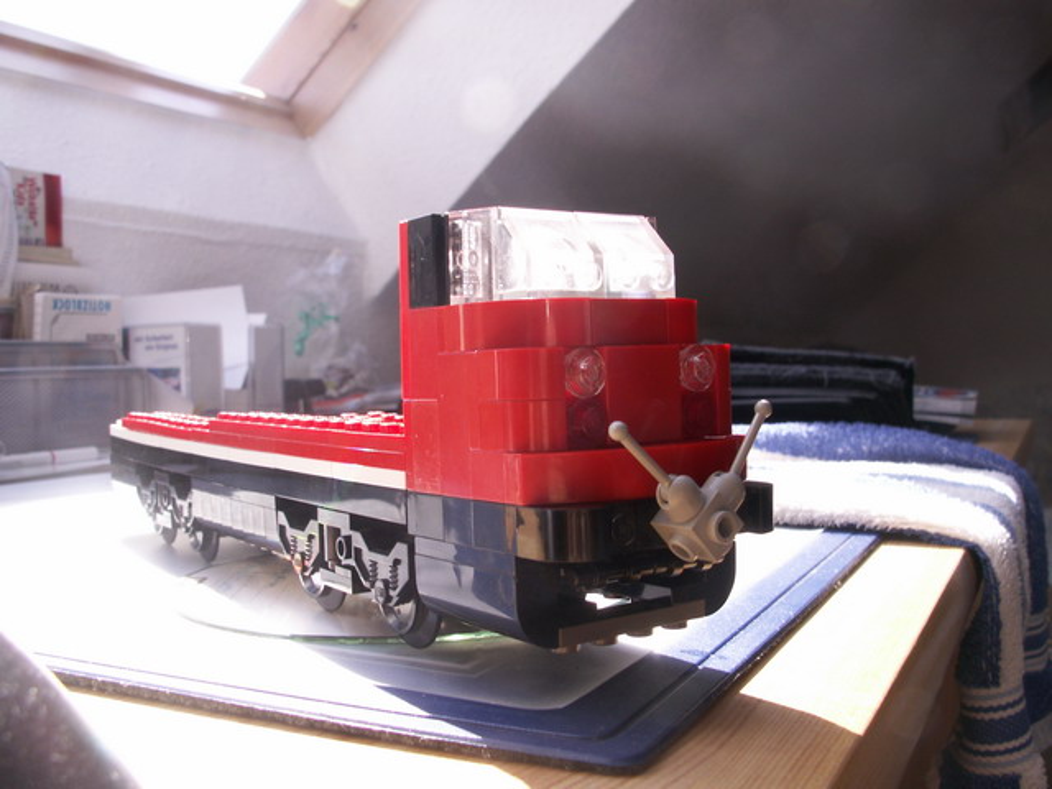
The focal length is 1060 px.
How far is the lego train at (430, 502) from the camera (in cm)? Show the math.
Edges: (113, 423), (767, 419)
Physical size ≈ 16.9 cm
Size in pixels = √((767 − 113)² + (423 − 419)²) = 654 px
Distance from the camera = focal length × physical size ÷ size in pixels = 1060 × 16.9 ÷ 654 = 27.4 cm
